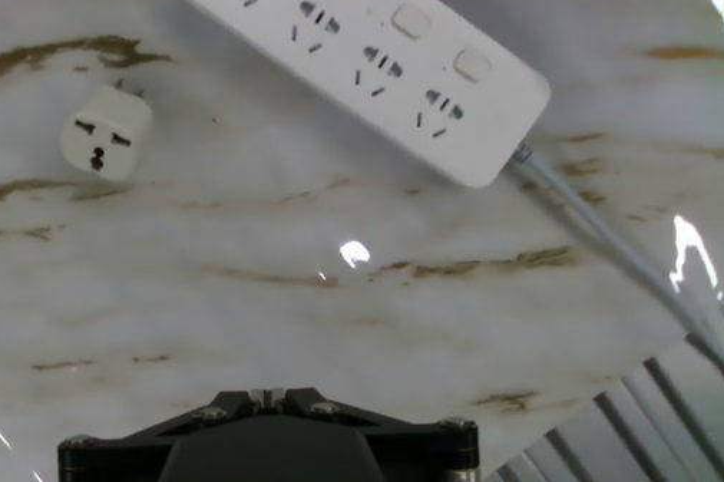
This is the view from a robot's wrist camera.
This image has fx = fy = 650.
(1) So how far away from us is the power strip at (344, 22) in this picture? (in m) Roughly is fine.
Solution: 0.35 m.
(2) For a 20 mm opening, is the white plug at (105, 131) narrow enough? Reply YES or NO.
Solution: NO.
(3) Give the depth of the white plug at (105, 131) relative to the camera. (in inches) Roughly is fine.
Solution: 13 in.
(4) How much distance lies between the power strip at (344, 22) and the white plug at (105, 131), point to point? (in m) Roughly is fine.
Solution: 0.14 m.
